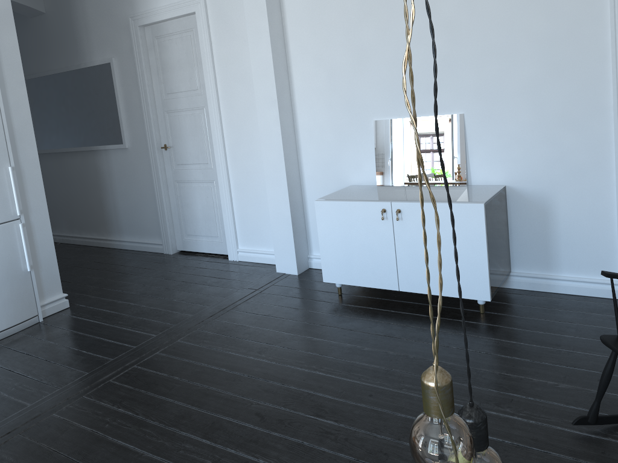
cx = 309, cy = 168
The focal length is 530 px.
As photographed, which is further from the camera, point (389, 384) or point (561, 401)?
point (389, 384)

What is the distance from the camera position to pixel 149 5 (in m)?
5.17

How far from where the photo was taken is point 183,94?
521cm

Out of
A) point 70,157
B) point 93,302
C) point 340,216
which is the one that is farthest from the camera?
point 70,157

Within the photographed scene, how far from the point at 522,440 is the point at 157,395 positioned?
5.89 feet

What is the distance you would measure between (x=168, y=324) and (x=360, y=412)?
1787 millimetres

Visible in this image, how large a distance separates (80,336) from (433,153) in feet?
9.19

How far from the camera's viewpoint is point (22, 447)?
8.17 feet

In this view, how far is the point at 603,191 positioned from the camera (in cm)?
330

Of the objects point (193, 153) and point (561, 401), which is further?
point (193, 153)

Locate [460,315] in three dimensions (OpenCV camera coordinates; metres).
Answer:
(0.96, 0.93, 3.36)

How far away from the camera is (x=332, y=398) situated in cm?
261

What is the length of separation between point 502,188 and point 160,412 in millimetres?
4106

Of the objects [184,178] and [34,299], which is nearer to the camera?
[34,299]

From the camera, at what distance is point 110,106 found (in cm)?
572

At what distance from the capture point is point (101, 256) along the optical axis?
5816 mm

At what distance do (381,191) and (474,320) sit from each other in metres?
3.89

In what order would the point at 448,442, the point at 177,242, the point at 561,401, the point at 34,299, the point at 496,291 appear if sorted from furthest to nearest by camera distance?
the point at 177,242, the point at 496,291, the point at 34,299, the point at 561,401, the point at 448,442

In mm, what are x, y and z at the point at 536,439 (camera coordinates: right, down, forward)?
(921, 1099, 2149)

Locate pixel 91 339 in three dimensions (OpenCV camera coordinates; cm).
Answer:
(-149, 117, 364)

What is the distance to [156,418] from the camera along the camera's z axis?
2604mm

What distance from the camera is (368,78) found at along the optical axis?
4038 millimetres

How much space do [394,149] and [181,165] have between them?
7.85ft
